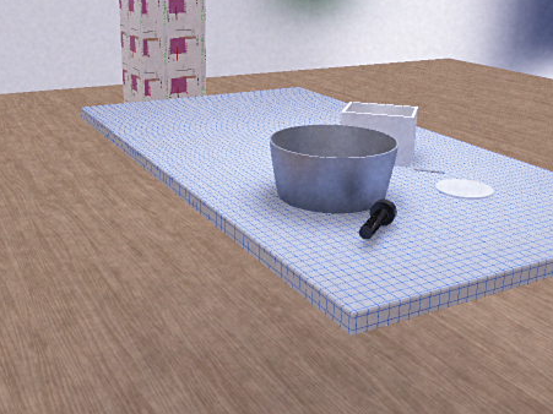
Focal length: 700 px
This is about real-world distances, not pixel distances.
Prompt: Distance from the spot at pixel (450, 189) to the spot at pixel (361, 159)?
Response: 230 mm

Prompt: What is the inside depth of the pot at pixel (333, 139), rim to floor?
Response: 90 mm

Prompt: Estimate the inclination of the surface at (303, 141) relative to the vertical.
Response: 8 degrees

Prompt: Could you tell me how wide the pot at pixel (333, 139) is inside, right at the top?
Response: 205 mm

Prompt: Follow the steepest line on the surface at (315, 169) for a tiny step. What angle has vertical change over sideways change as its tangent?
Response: 82 degrees

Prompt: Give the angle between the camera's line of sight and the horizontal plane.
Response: 21 degrees

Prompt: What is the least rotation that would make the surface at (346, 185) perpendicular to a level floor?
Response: 10 degrees

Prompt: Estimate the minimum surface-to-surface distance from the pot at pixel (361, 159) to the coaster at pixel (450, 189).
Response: 94 mm

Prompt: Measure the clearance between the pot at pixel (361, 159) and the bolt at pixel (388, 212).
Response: 33 mm

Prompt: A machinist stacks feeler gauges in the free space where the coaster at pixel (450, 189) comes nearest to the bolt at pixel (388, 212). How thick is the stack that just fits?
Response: 171 mm

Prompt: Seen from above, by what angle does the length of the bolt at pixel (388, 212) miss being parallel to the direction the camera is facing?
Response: 24 degrees

